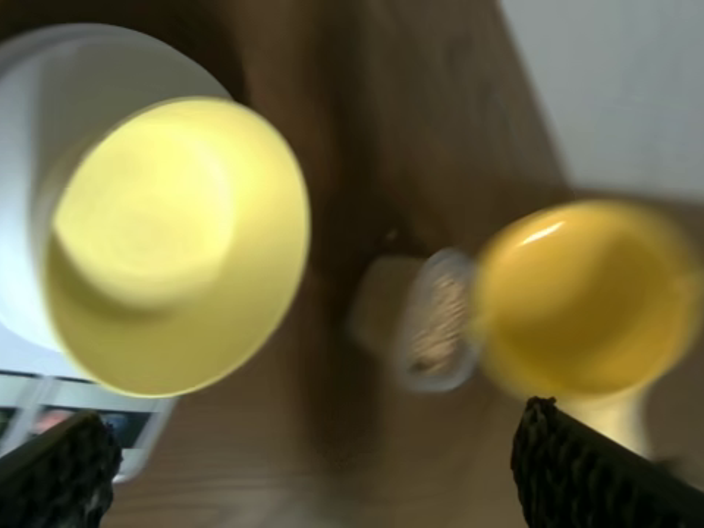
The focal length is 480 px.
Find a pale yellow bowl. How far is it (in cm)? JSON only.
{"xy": [181, 236], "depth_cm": 22.9}
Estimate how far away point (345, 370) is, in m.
0.45
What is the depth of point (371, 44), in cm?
35.9
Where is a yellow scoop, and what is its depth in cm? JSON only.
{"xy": [594, 279], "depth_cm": 23.2}
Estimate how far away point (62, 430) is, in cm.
8.1
